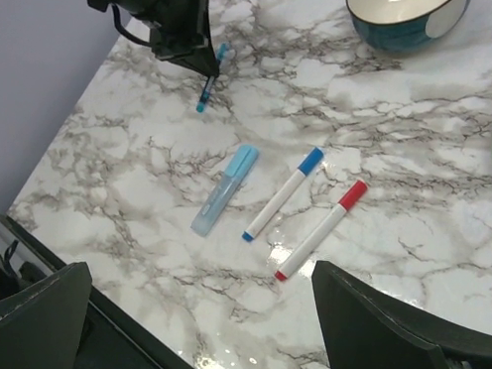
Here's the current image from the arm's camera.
If the photo is trimmed a little at a time from the bottom, which of the red-ended pen at pixel <305, 249> or the blue pen at pixel <247, 154> gets cut off first? Answer: the red-ended pen
Sideways bump of the red-ended pen at pixel <305, 249> with the gripper: trailing edge is left or right, camera view? Answer: left
If the gripper's lateral error is its position minus the blue pen at pixel <247, 154>'s, with leftward positive in the camera view, is that error negative or positive? Answer: positive
